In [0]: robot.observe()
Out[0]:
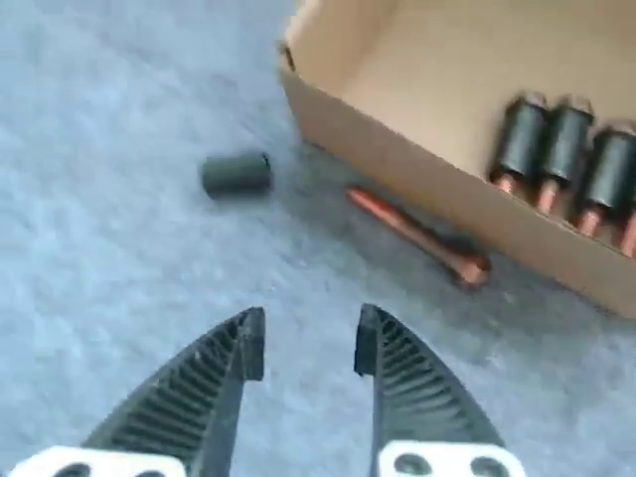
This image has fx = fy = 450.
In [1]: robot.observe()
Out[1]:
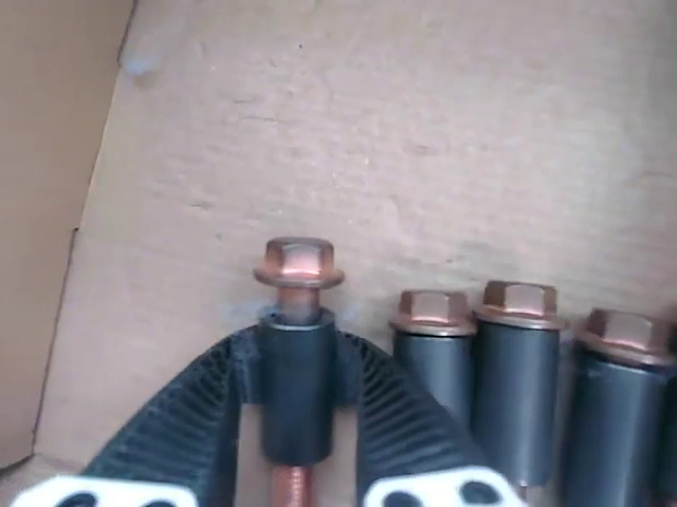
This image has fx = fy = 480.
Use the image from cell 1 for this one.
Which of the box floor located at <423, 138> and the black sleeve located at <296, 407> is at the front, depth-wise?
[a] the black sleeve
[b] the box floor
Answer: a
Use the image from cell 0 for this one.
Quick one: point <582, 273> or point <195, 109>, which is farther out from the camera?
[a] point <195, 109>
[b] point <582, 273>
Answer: a
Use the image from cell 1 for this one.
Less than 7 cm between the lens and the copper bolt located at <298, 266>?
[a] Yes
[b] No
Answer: b
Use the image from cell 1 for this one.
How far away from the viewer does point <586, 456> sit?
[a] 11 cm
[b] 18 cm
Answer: a
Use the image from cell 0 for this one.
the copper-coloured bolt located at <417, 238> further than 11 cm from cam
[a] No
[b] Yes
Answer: b
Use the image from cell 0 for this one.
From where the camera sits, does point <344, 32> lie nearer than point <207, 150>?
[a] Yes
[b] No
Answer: a
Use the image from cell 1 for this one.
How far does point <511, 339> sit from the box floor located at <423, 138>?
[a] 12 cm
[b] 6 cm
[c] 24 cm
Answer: b
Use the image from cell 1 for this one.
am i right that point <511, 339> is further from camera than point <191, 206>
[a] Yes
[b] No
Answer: b
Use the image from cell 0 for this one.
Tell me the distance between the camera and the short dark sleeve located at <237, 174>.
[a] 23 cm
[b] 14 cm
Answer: a
